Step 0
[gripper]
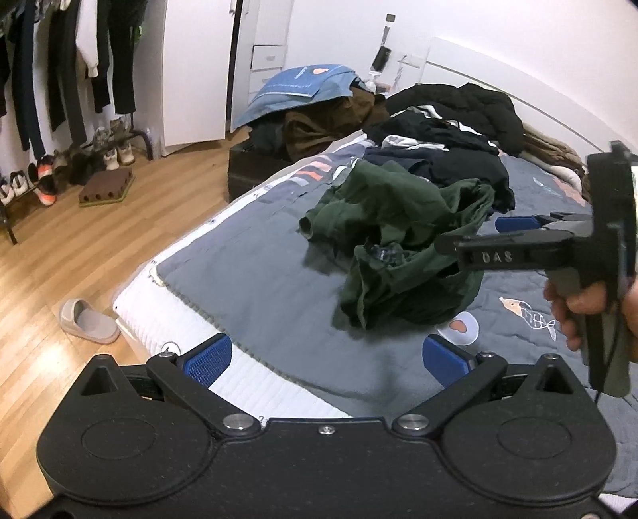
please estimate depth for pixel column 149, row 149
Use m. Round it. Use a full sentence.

The z-distance from the camera to pixel column 149, row 149 is 1.44 metres.

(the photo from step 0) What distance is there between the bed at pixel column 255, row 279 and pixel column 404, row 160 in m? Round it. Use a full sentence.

As the crow flies, the bed at pixel column 255, row 279 to pixel column 404, row 160 is 0.45 metres.

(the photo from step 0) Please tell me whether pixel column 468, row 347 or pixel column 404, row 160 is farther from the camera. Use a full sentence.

Depth comparison of pixel column 468, row 347 and pixel column 404, row 160: the farther is pixel column 404, row 160.

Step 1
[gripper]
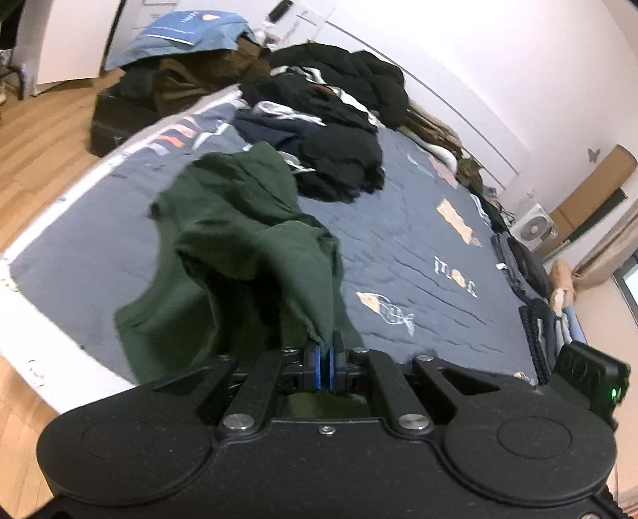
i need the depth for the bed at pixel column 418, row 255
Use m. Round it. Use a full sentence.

Looking through the camera, the bed at pixel column 418, row 255 is about 0.74 metres away.

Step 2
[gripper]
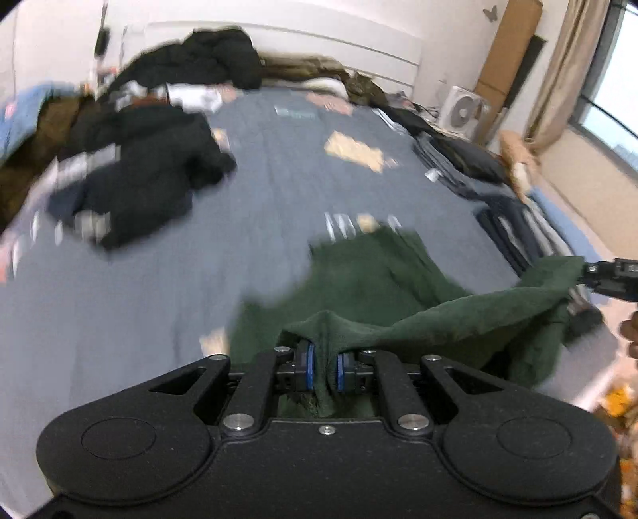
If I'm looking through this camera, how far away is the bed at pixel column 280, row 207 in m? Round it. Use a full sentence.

The z-distance from the camera to the bed at pixel column 280, row 207 is 0.62 metres.

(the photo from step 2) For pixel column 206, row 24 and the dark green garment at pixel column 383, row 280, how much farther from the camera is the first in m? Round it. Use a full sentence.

The additional distance from the camera to pixel column 206, row 24, beyond the dark green garment at pixel column 383, row 280, is 0.63 metres.

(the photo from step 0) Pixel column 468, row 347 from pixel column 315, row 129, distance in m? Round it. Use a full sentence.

Pixel column 468, row 347 and pixel column 315, row 129 are 0.91 metres apart.

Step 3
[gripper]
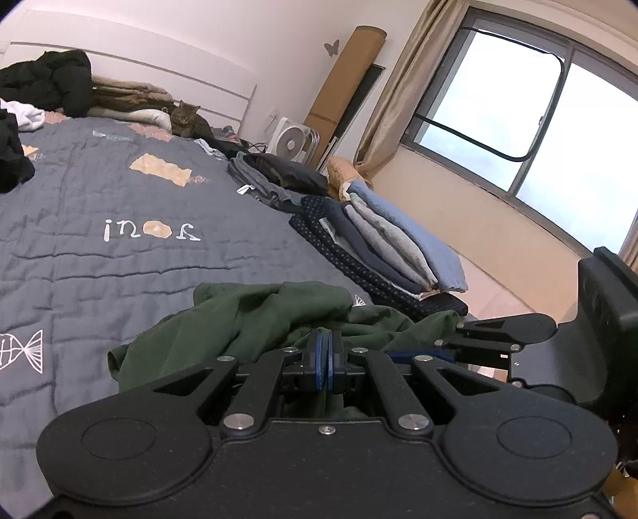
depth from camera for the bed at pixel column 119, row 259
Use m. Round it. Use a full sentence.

The distance from the camera to the bed at pixel column 119, row 259 is 0.36 metres.

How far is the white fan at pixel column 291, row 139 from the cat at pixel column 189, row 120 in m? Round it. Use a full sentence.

distance from the white fan at pixel column 291, row 139 to the cat at pixel column 189, row 120 is roughly 0.79 metres

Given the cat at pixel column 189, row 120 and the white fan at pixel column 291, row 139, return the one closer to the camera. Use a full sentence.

Comparing the cat at pixel column 189, row 120 and the white fan at pixel column 291, row 139, the smaller distance from the camera belongs to the cat.

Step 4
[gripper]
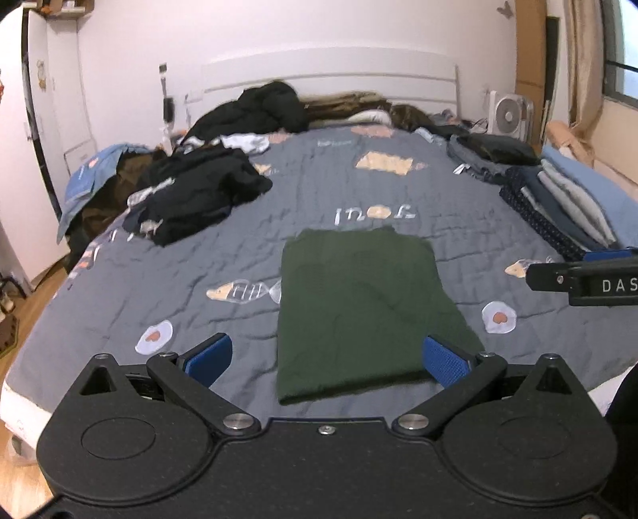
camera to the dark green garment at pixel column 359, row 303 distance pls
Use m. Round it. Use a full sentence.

The dark green garment at pixel column 359, row 303 is at a depth of 0.42 metres.

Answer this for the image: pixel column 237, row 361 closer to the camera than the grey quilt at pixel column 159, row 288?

Yes.

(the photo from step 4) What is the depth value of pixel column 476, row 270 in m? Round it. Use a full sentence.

The depth of pixel column 476, row 270 is 0.51 metres.

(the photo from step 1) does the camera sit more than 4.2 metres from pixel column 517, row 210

No.

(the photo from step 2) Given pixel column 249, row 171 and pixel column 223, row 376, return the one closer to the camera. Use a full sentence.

Depth-wise, of pixel column 249, row 171 and pixel column 223, row 376, the nearer is pixel column 223, row 376.

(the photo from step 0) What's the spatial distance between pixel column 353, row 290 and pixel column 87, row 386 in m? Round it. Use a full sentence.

The distance from pixel column 353, row 290 to pixel column 87, row 386 is 0.29 metres.

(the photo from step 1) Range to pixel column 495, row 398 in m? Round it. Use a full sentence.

The camera depth at pixel column 495, row 398 is 0.07 metres.

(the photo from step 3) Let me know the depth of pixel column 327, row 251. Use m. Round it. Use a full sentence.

Relative to the camera, pixel column 327, row 251 sits at a depth of 0.72 metres.

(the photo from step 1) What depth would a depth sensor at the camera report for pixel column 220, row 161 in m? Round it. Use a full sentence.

Pixel column 220, row 161 is at a depth of 0.45 metres.

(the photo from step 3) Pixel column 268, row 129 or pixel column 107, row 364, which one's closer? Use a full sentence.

Between pixel column 107, row 364 and pixel column 268, row 129, the one closer to the camera is pixel column 107, row 364.

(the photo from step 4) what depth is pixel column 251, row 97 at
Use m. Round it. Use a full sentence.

Pixel column 251, row 97 lies at roughly 1.49 metres from the camera.

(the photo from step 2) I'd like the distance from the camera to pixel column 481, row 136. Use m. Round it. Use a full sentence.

The distance from the camera to pixel column 481, row 136 is 1.82 metres.

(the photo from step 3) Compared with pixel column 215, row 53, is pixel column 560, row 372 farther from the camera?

No.

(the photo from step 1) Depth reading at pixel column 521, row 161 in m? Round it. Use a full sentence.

From the look of it, pixel column 521, row 161 is 1.80 metres from the camera.

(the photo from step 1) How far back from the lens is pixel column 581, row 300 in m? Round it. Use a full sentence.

From where the picture was taken, pixel column 581, row 300 is about 1.52 metres away.

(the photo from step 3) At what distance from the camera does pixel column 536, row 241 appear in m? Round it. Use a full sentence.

The distance between the lens and pixel column 536, row 241 is 1.30 metres.

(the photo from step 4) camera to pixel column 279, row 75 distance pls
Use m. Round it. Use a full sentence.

The camera's distance to pixel column 279, row 75 comes out to 1.61 metres.

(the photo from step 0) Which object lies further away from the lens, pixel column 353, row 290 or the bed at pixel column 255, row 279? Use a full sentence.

Of the pair pixel column 353, row 290 and the bed at pixel column 255, row 279, the one farther out is the bed at pixel column 255, row 279.

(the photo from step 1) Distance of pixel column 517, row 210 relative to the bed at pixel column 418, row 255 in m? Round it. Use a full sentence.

A string stretched from the bed at pixel column 418, row 255 to pixel column 517, row 210 would measure 1.96 metres.

